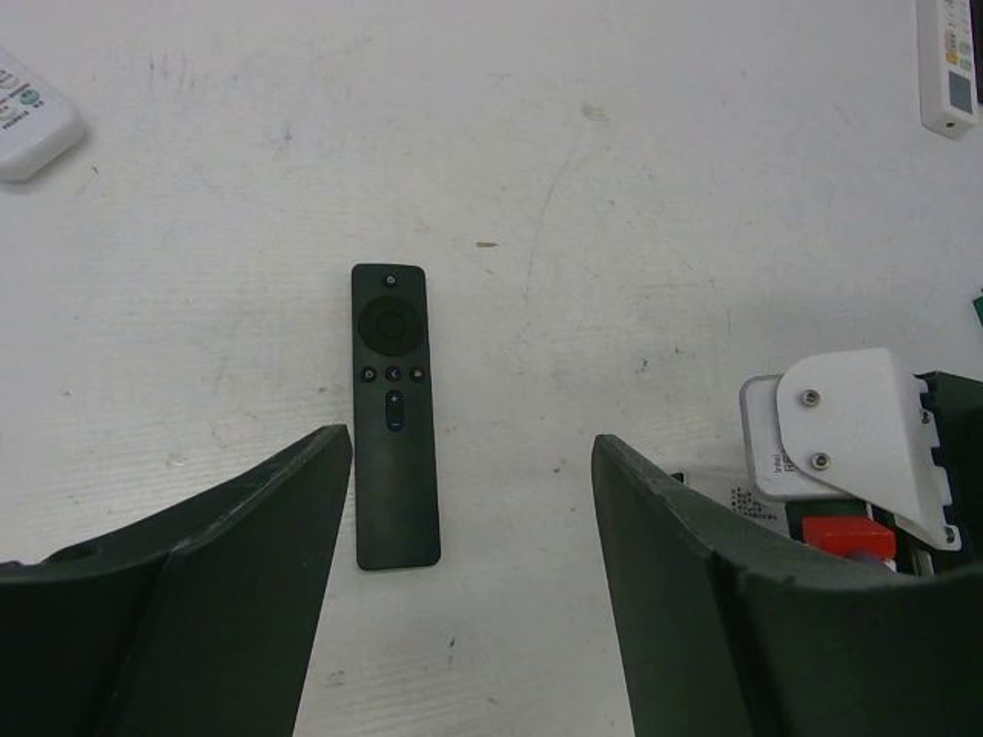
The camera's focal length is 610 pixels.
### Measure the sideways offset of the white remote control at (42, 123) from the jaws. I need it in centimetres.
20.3 cm left

### how far forward must the claw go to be level with the white remote control at (42, 123)
I need it in centimetres.
17.9 cm

